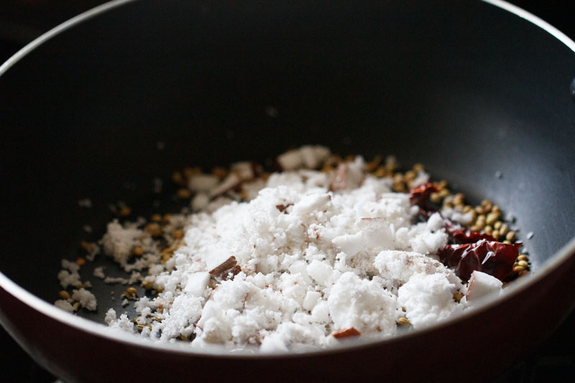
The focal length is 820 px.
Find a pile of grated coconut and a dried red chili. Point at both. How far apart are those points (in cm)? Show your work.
Pile of grated coconut: at (294, 261), depth: about 31.6 cm
Dried red chili: at (481, 258), depth: about 32.6 cm
Offset in the image plane: about 7.4 cm
Depth offset = 32.6 - 31.6 = 1.0 cm
Total distance = sqrt(offset in the image plane^2 + depth offset^2) = sqrt(7.4^2 + 1.0^2) = 7.5 cm
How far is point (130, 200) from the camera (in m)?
0.39
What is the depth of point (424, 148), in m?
0.40
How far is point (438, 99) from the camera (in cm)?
38.8
